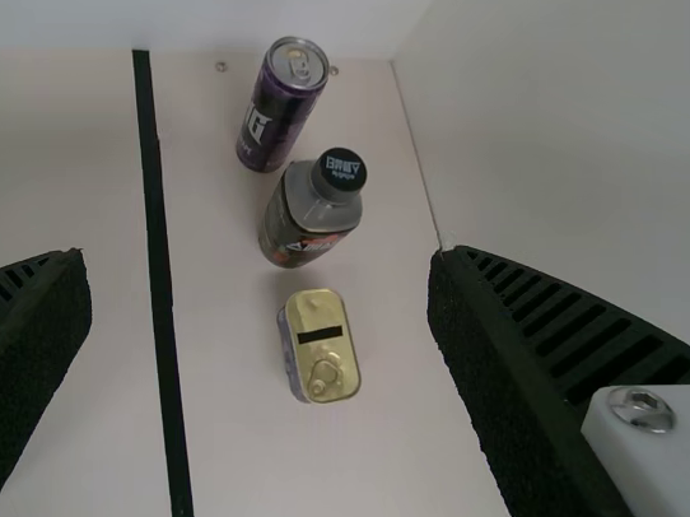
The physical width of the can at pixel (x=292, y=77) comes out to 0.051 m.
